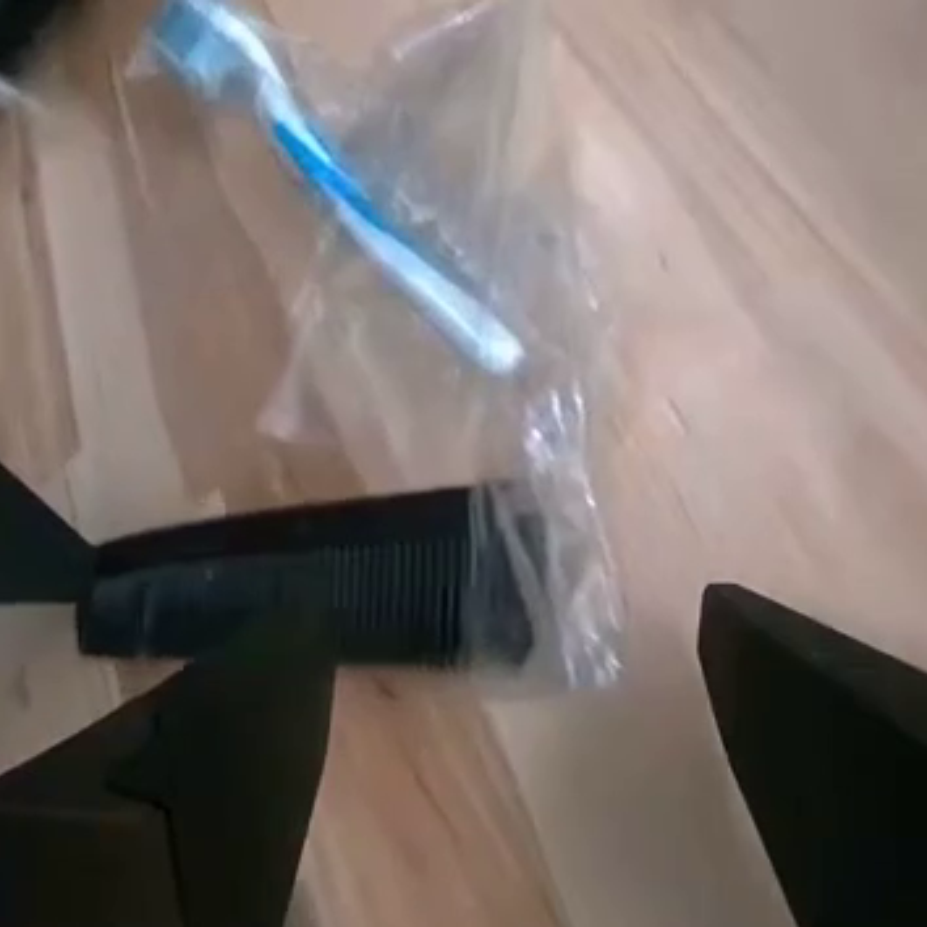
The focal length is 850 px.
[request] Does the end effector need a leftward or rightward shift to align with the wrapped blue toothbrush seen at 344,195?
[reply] Left, that's it.
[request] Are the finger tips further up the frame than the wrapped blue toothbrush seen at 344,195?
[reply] No.
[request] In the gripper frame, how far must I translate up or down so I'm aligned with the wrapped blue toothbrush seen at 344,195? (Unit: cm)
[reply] It's 4.7 cm up in the gripper's frame.
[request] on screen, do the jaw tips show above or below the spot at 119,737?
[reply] In the frame, the jaw tips are above the spot at 119,737.
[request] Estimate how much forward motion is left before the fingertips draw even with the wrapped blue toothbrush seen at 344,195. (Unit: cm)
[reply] Approx. 9.4 cm.
